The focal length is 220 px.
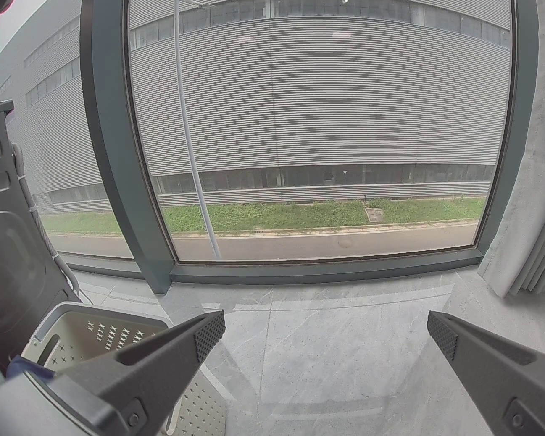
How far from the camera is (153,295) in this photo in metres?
0.91

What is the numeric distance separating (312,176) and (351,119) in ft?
0.76

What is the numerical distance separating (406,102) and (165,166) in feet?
2.88

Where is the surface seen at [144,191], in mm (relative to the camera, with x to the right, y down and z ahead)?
(-499, -94, 810)

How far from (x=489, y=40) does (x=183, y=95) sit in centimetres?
109.6

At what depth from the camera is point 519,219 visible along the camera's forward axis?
16.97 inches

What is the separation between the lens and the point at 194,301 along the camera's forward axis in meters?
0.86

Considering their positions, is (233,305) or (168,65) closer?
(168,65)

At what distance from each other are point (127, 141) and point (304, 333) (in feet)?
2.92

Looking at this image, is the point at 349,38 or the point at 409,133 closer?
the point at 349,38

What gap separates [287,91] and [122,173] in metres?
0.61

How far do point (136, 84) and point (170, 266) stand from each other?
0.74 m

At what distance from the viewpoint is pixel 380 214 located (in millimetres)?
770

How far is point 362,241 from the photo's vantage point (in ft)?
2.76

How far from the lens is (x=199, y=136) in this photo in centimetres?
72.0

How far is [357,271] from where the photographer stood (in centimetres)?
81.8

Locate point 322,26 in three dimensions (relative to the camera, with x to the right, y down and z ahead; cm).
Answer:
(11.8, -56.4, 49.5)

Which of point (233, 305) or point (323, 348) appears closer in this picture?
point (323, 348)

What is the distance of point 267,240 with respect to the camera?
2.933 feet

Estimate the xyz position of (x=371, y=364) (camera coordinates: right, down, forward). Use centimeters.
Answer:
(26.5, 43.6, 52.7)

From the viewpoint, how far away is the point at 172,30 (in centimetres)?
55.2
